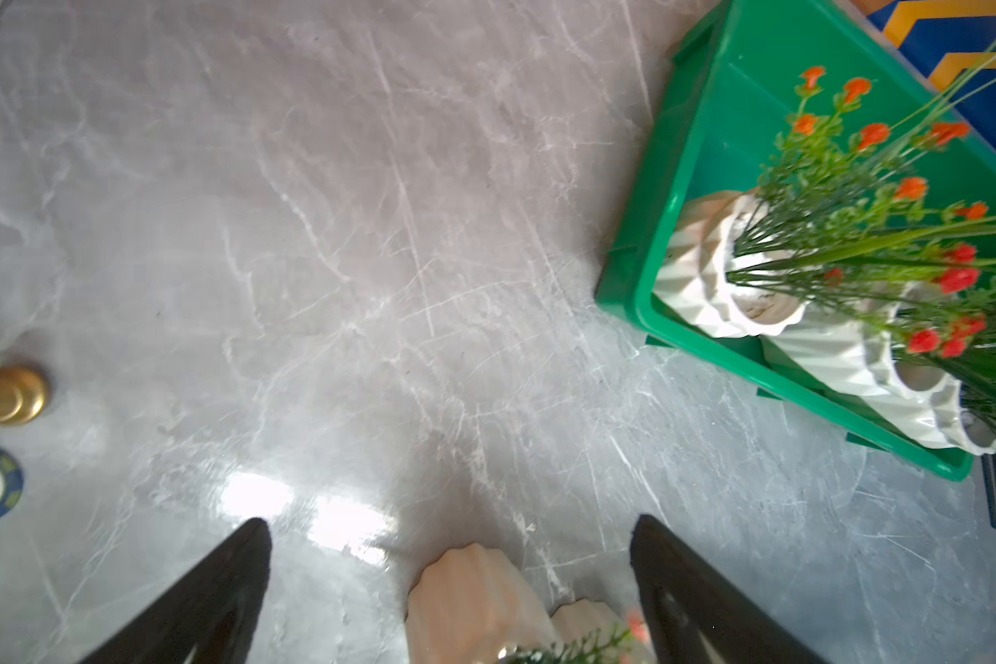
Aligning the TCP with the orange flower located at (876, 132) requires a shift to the right.
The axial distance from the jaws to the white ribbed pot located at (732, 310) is 5.3 inches.
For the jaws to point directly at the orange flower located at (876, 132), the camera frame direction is up.
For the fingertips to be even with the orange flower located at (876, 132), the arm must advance 3.9 inches.
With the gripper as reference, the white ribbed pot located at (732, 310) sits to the right.
